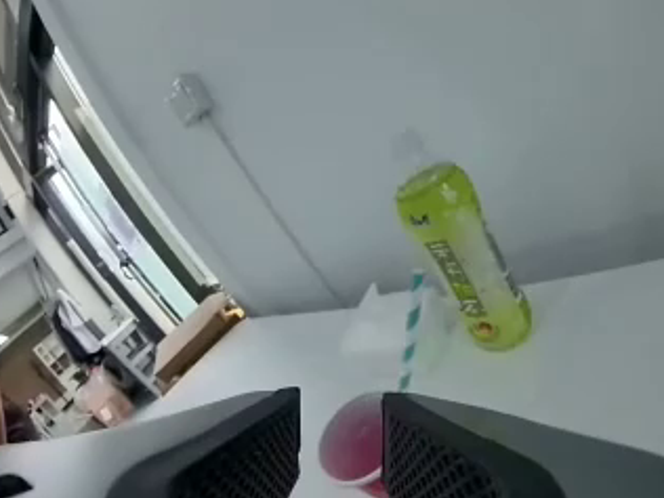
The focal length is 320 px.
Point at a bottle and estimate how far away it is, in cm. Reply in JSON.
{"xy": [438, 204], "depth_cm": 22.5}
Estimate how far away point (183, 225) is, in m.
0.819
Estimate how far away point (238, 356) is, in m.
0.634
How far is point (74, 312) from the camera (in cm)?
281.8
